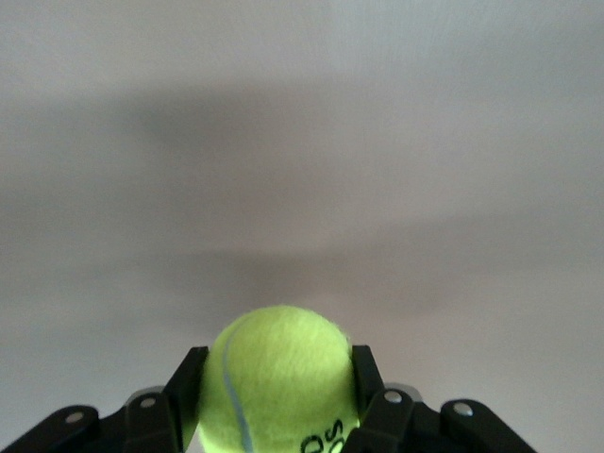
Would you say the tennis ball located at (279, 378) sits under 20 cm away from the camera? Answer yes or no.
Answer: yes
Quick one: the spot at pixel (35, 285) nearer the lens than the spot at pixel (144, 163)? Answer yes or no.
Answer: no
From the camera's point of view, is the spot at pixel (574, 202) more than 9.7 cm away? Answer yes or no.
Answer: yes
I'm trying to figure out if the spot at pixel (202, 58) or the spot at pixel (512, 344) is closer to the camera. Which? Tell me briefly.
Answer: The spot at pixel (202, 58).
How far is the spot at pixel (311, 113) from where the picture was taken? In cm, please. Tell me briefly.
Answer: I'd say 20.4 cm.
